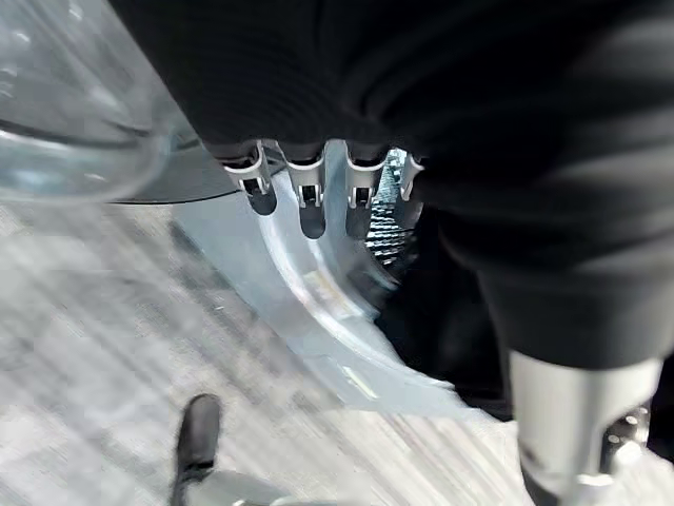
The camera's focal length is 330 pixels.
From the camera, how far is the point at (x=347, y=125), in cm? 8.3 cm
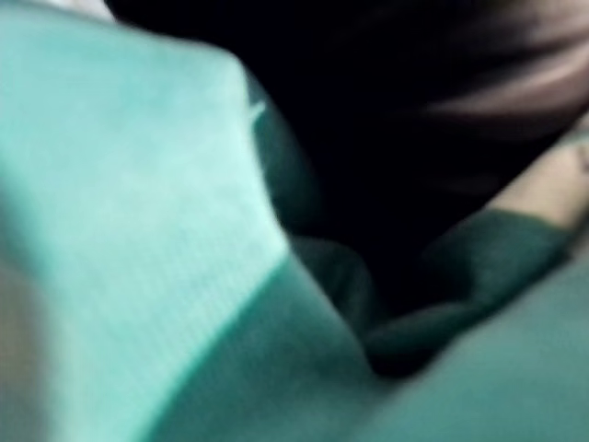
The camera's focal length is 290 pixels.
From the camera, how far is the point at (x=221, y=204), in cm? 5.7 cm
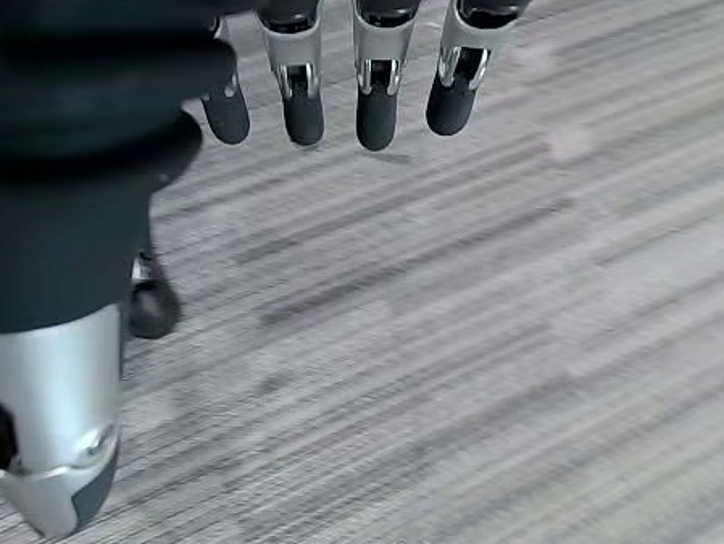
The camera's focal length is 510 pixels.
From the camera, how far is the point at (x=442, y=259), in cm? 52.6 cm
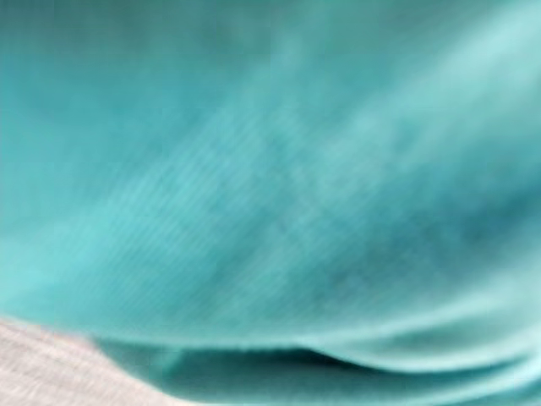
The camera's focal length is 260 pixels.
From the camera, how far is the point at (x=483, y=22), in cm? 7.1 cm
